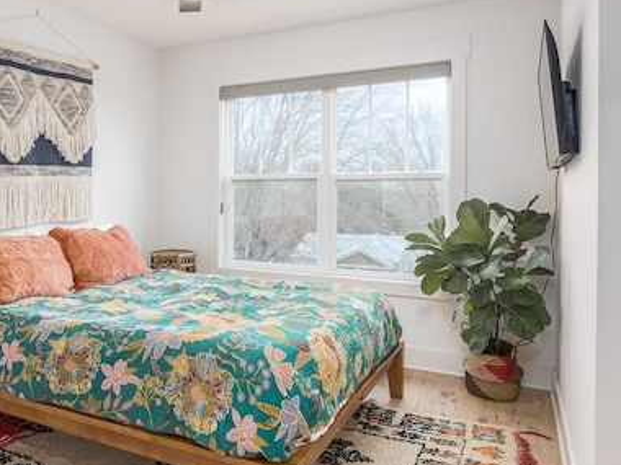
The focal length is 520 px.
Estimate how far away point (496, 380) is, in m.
3.197
